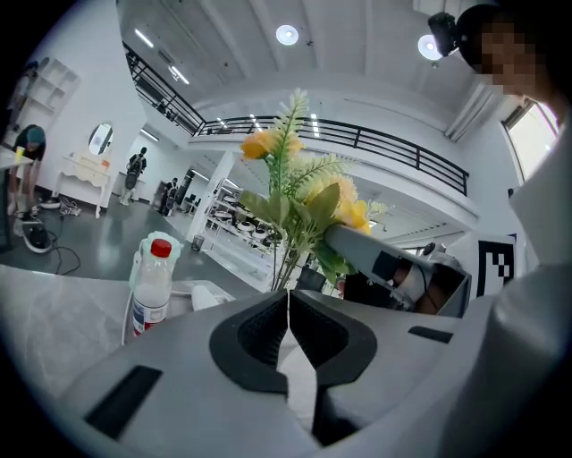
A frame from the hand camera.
Input: Could you estimate how far point (207, 257) is from the camera? In centimeters, please. Answer in a sentence.
Output: In camera coordinates, point (207, 257) has a depth of 263 cm.
Input: checking depth order, point (164, 200) or point (396, 174) nearer the camera? Answer in a sentence.
Output: Out of point (164, 200) and point (396, 174), closest to the camera is point (396, 174).
Input: how far is point (221, 266) from point (207, 257) in real life
In centimeters, please. Answer in a sentence.
Output: The segment joining point (207, 257) and point (221, 266) has a length of 41 cm.
